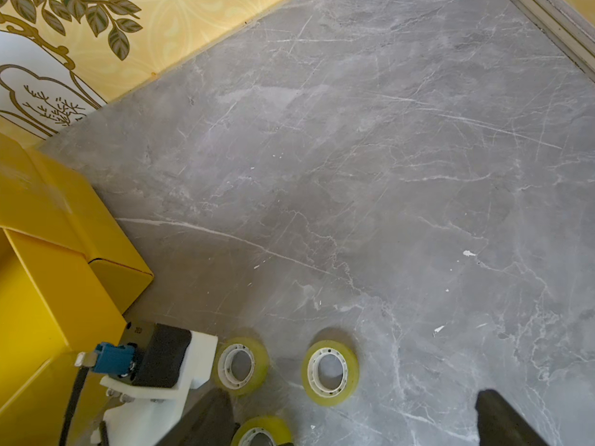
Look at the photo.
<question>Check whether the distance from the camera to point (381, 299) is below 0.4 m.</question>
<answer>Yes.</answer>
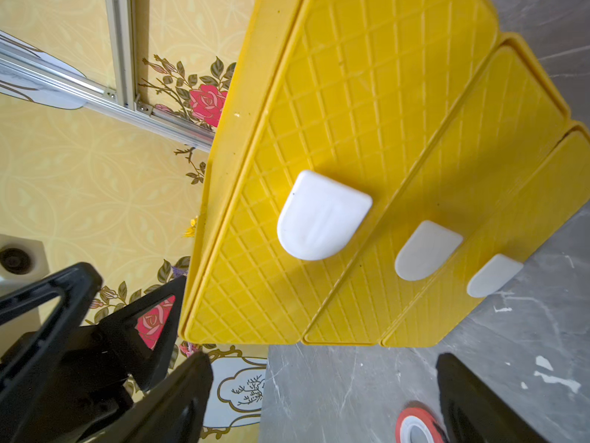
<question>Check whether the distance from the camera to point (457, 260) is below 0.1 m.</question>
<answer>No.</answer>
